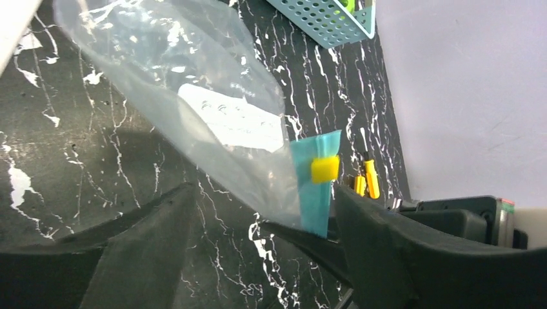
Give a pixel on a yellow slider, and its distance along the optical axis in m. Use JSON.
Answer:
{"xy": [324, 168], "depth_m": 0.154}

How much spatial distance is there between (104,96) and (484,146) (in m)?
0.766

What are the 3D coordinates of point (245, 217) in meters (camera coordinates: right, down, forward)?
(-0.028, 0.074, 0.343)

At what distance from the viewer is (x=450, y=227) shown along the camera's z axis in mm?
121

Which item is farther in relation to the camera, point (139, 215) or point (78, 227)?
point (78, 227)

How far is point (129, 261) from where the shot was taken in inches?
3.25

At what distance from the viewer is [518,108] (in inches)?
23.01

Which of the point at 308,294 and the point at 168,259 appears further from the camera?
the point at 308,294

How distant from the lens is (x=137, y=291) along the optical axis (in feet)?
0.287

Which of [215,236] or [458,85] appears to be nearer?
[215,236]

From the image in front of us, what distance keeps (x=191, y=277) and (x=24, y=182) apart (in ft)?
0.551

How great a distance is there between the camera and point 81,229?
8.74 inches

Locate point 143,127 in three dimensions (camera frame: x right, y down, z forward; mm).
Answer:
(-118, -28, 262)

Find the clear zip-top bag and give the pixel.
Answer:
(193, 90)

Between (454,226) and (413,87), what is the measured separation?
0.679 meters

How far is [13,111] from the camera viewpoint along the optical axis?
19.8 centimetres

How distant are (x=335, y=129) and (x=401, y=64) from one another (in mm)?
346

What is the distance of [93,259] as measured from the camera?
0.213ft

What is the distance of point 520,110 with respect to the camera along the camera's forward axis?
0.583 metres
